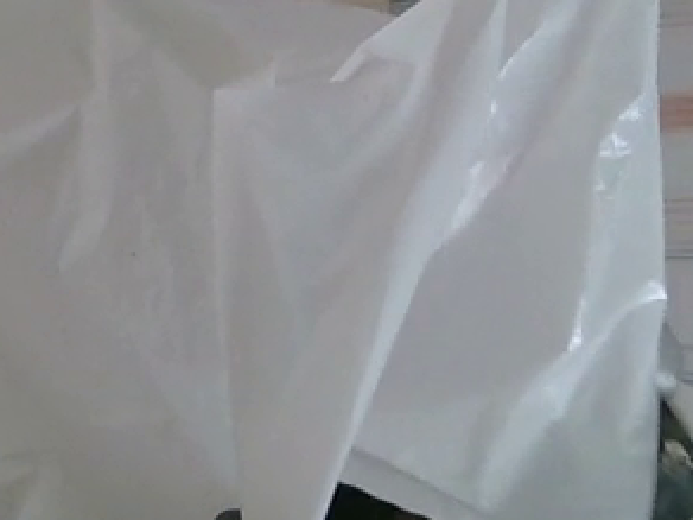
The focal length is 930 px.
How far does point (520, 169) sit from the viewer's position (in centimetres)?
15.1

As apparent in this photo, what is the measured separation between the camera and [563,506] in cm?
16.7

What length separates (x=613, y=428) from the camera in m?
0.169

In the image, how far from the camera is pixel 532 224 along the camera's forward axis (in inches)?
6.05

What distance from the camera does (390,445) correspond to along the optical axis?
15.0cm

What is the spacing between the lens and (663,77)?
2.557 ft

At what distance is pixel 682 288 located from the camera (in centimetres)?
78.1

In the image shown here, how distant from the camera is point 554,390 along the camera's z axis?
0.161 m
